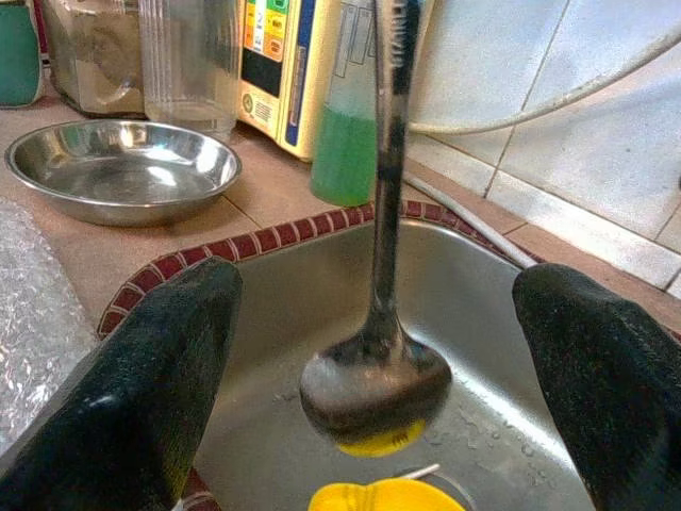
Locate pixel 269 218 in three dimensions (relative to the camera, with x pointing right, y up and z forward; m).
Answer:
(-0.058, 0.026, 0.351)

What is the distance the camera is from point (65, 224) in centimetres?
28.6

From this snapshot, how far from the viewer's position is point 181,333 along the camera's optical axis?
6.7 cm

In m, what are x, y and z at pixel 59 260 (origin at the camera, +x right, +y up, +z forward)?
(-0.166, -0.006, 0.250)

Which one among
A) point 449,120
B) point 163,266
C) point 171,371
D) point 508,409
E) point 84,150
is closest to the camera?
point 171,371

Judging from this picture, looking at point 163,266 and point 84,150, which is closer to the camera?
point 163,266

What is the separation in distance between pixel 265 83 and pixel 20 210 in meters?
0.236

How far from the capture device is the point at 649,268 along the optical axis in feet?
1.228

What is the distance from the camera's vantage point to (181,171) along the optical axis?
36.5 centimetres

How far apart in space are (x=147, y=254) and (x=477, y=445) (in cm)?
32.0

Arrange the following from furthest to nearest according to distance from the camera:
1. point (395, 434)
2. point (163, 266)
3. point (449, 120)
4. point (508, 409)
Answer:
point (449, 120), point (508, 409), point (163, 266), point (395, 434)

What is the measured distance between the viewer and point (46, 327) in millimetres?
192

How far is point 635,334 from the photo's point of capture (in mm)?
66

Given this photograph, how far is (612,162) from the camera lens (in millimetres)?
377

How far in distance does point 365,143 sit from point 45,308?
0.253 metres

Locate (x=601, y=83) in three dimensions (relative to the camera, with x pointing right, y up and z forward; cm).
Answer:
(21.1, 13.4, 34.2)

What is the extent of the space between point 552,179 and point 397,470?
0.304 meters

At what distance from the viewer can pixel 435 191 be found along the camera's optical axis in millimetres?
434

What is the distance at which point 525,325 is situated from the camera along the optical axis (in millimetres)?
95

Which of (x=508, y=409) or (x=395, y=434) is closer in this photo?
(x=395, y=434)

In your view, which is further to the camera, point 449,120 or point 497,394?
point 449,120

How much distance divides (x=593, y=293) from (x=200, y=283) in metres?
0.074

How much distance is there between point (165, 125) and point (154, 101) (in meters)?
0.069
